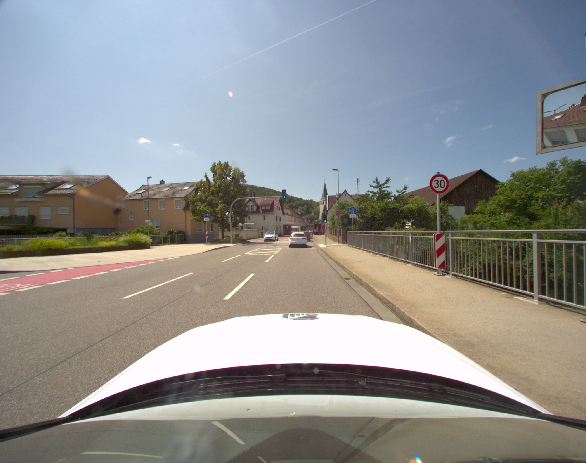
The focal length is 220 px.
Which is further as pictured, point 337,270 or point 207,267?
point 207,267

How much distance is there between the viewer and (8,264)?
385 inches

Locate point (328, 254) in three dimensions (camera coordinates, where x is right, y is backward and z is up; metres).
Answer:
(1.99, -14.06, -1.53)

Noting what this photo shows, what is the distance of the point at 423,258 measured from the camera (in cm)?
747

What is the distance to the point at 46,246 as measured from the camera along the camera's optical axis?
12659 millimetres

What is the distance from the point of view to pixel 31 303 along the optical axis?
478 centimetres

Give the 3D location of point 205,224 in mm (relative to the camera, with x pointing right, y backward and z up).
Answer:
(-14446, -34538, 866)

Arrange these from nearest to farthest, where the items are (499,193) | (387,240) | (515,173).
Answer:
(387,240) → (515,173) → (499,193)

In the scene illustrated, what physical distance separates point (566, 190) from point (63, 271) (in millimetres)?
30676

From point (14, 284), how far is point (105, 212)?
3301cm

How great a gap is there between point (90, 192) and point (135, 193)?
17.7ft

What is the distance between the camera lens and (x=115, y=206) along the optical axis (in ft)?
110

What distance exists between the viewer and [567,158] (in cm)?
1733

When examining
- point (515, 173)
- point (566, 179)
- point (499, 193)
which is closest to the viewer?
point (566, 179)

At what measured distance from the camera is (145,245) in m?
17.2

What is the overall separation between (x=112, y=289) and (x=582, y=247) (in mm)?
20220

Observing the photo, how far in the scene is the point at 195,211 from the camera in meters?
26.9

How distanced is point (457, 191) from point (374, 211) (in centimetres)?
1735

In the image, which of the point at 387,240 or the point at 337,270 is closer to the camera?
the point at 337,270

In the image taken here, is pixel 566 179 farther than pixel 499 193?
No

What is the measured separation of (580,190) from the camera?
16414 mm

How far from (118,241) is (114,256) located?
3881 millimetres

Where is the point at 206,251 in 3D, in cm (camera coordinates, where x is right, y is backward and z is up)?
(-670, -1628, -154)
